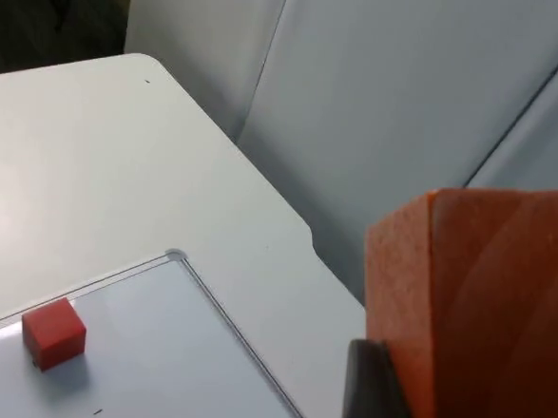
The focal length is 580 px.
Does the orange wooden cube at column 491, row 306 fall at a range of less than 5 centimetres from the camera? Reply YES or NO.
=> NO.
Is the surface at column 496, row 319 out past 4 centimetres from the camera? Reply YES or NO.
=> YES.
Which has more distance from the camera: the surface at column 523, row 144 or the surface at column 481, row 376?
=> The surface at column 523, row 144.
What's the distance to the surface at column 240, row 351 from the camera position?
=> 73.7 centimetres.
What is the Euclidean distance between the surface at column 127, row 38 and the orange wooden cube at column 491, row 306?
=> 133.4 centimetres.
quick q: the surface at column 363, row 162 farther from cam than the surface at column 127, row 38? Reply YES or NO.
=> NO.
